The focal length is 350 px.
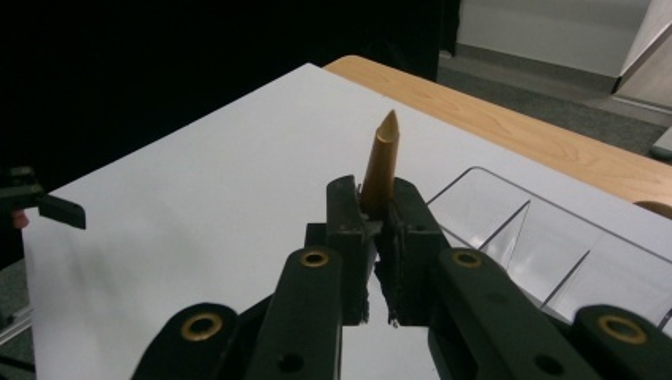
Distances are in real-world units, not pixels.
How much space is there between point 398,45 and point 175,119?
1010mm

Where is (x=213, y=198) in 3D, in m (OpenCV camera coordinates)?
(-0.150, 0.011, 0.422)

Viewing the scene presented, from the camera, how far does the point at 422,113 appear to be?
0.474 meters

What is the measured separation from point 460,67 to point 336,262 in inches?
78.53

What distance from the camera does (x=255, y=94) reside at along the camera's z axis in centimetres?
59.1

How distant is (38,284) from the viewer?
0.370 metres

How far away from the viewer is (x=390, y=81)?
0.593 metres

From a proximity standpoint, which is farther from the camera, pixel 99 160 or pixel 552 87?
pixel 552 87

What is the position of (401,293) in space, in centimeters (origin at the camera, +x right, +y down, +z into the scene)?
(1.5, 2.4, 7.9)

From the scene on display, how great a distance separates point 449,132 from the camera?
0.436 m

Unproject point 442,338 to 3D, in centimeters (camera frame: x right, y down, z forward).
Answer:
(2.2, 3.1, 7.1)

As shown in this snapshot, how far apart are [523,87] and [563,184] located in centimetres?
149.8

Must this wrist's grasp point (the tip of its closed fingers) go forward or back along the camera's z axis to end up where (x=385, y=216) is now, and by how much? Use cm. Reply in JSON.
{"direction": "back", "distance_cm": 1.9}

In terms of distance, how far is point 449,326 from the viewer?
2.71 inches

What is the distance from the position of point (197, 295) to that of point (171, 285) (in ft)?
0.110

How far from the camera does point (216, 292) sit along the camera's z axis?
32.8 centimetres

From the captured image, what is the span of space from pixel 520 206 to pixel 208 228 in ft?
1.026

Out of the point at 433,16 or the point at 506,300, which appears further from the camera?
the point at 433,16

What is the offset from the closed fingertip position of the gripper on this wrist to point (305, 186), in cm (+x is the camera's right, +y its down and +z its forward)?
(-4.5, -1.1, 29.8)

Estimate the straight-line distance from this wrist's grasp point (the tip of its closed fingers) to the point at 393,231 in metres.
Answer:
0.029

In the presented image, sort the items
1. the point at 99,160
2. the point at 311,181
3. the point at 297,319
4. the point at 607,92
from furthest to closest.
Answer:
1. the point at 607,92
2. the point at 99,160
3. the point at 311,181
4. the point at 297,319

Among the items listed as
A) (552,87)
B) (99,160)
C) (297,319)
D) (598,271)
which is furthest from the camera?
(552,87)

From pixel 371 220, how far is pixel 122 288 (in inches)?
13.80

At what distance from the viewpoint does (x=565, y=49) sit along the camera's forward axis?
1.505 meters

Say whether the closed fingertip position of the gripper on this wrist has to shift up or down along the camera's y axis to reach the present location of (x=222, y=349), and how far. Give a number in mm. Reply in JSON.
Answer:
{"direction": "down", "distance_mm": 18}

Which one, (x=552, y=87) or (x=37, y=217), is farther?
(x=552, y=87)

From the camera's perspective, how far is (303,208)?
386 mm
